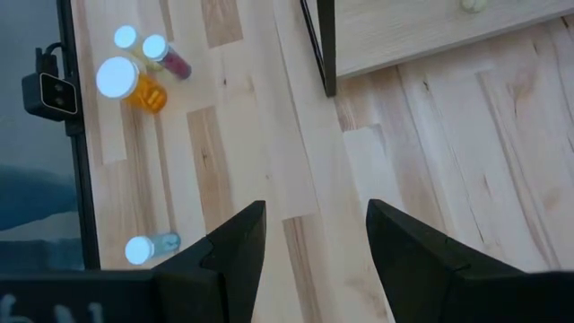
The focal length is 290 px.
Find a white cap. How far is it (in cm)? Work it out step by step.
Pixel: (118, 72)
Endpoints: (117, 56), (117, 98)
Span in pixels = 98 - 56 = 42 px
True span ≈ 4.5 cm
Depth = focal length × true span / span in pixels = 290 × 4.5 / 42 = 31.1 cm
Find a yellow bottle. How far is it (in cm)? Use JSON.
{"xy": [128, 41], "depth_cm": 31.1}
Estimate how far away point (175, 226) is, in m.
0.341
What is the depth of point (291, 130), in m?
0.336
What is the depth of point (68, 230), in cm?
36.2
